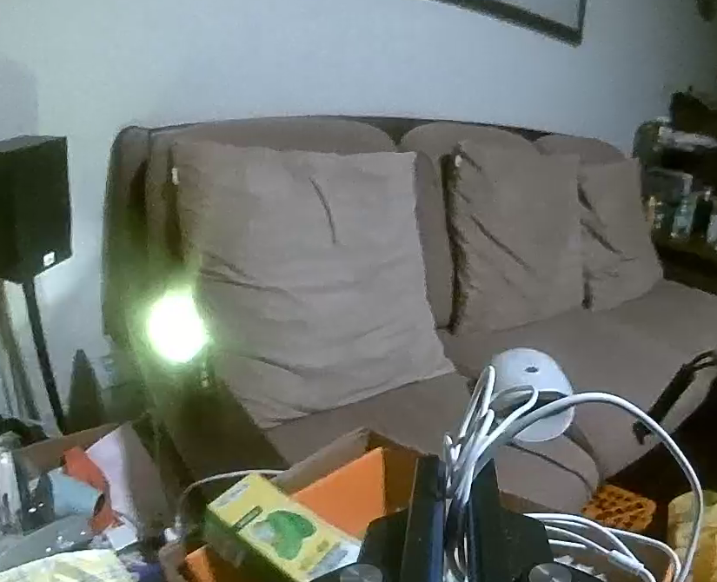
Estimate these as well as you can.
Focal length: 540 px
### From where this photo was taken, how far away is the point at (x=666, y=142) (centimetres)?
228.3 cm

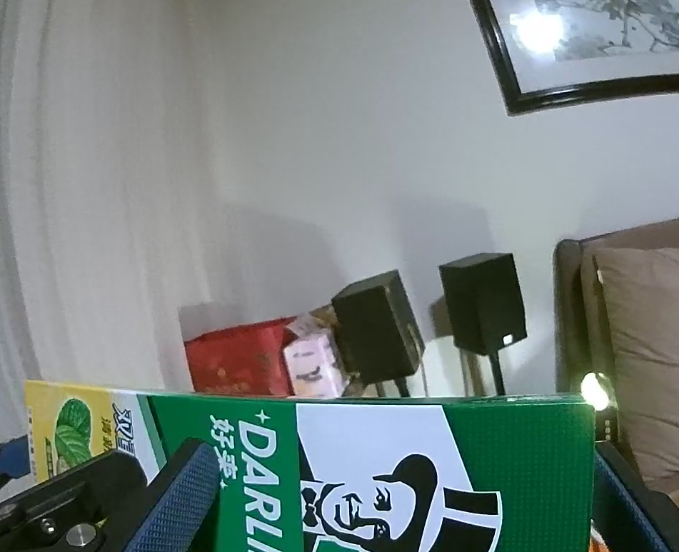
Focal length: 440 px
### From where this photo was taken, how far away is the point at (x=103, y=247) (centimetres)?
83.4 cm

